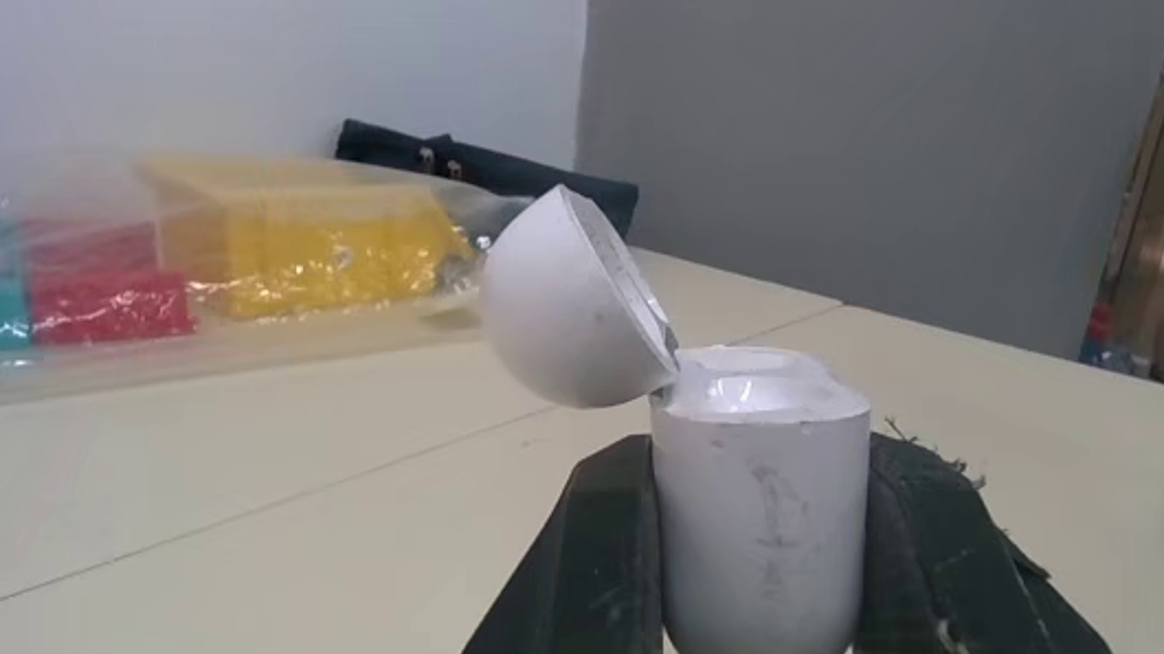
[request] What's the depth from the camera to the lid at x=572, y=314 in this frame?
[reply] 3 in
